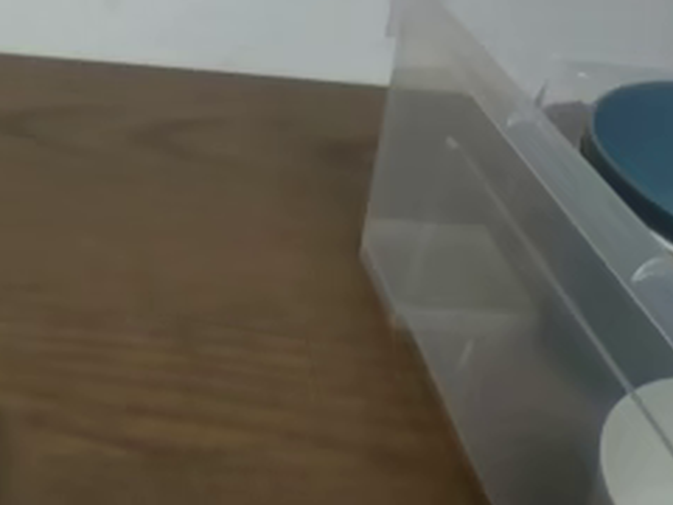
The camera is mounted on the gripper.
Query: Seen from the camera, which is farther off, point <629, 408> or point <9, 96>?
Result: It's point <9, 96>.
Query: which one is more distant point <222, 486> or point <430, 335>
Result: Point <430, 335> is further away.
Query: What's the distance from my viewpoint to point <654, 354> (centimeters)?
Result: Looks like 23.9 cm.
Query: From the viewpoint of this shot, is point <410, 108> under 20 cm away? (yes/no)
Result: No.
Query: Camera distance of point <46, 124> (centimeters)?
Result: Estimated at 50.6 cm.
